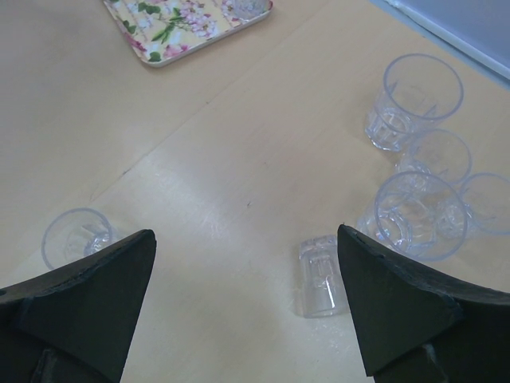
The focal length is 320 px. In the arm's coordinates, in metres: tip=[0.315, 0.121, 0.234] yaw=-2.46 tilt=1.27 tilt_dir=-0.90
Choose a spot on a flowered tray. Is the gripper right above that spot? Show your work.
Flowered tray: at (163, 31)
Going straight down, the gripper lands at: (247, 287)
Error right in the image ≈ -0.124 m
Error up in the image ≈ 0.355 m
Image right, in the arm's axes = (cos(yaw), sin(yaw)) = (cos(-2.46), sin(-2.46)) = (-0.777, -0.630)
Image up, in the arm's axes = (-sin(yaw), cos(yaw)) = (0.630, -0.777)
Move = error right · image right + error up · image up = -0.124 · (-0.777, -0.630) + 0.355 · (0.630, -0.777) = (0.320, -0.198) m
New position = tip + move = (0.315, 0.121) + (0.320, -0.198) = (0.635, -0.077) m
Distance to move = √(0.320² + (-0.198)²) = 0.376 m
Lined up (within 0.02 m)? 0.376 ≥ 0.02, so no
